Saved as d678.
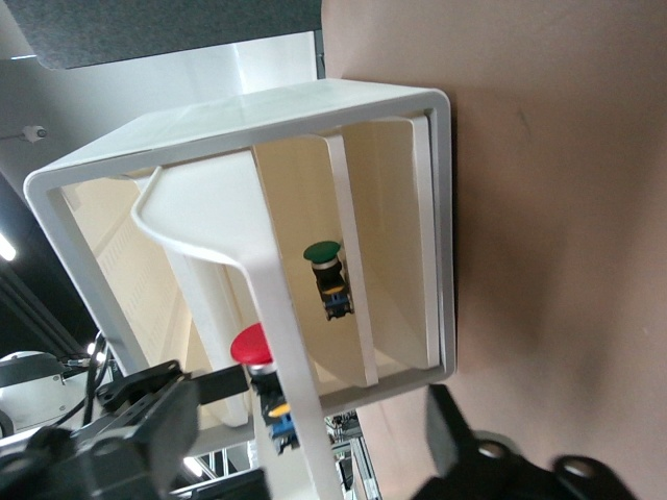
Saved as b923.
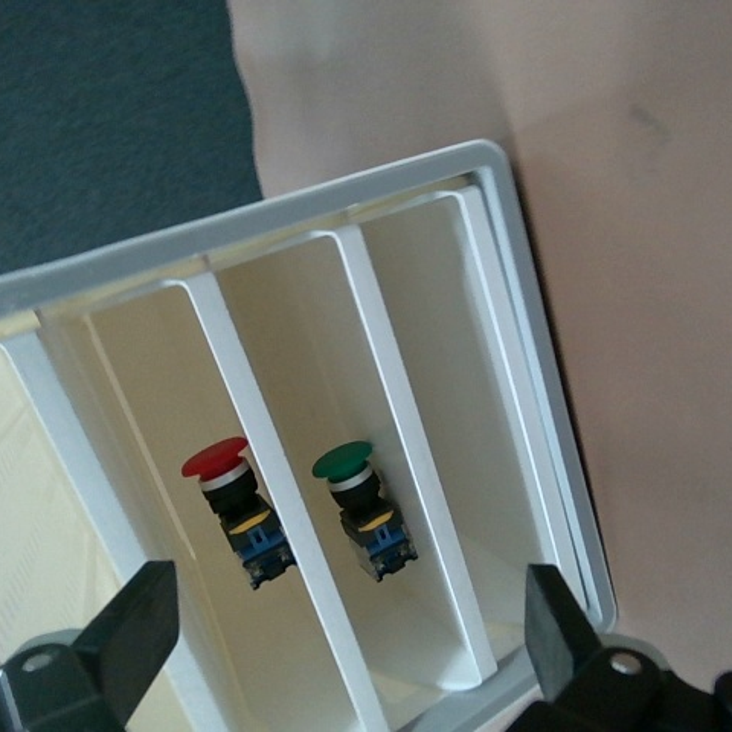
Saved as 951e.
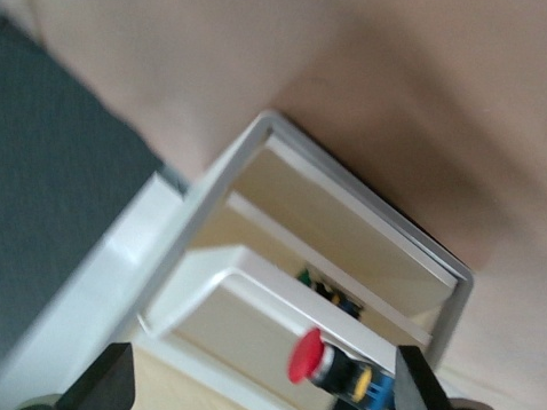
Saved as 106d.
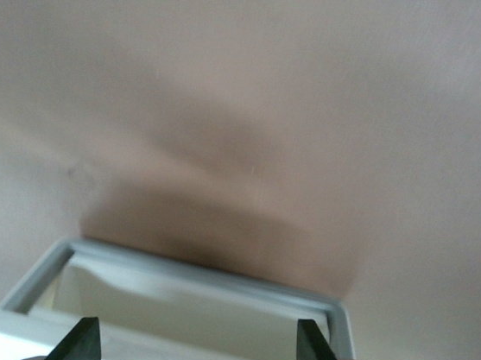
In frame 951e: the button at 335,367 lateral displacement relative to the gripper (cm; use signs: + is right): 4.0
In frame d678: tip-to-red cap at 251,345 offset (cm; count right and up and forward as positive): [-4.1, 0.1, 7.9]
